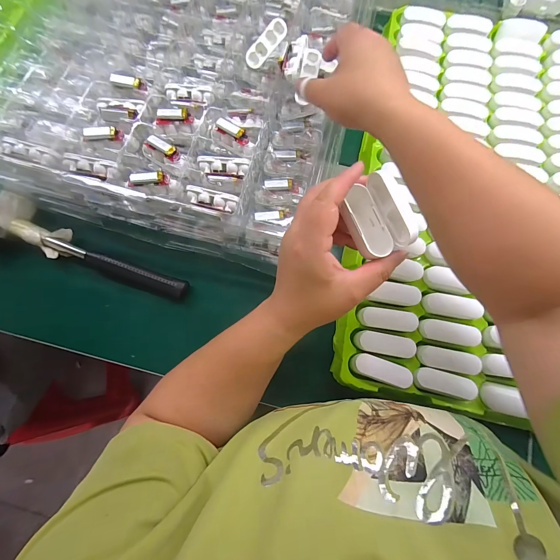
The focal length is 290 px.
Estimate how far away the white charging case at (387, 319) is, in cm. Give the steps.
Endpoints: (357, 314), (418, 323)
Real size ≈ 7.4 cm
Apparent size = √((418 - 357)² + (323 - 314)²) = 62 px
Distance = focal length · real size / apparent size = 290 · 7.4 / 62 = 34.6 cm
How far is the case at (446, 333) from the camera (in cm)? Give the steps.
Endpoints: (418, 327), (481, 339)
Real size ≈ 7.5 cm
Apparent size = √((481 - 418)² + (339 - 327)²) = 64 px
Distance = focal length · real size / apparent size = 290 · 7.5 / 64 = 34.0 cm
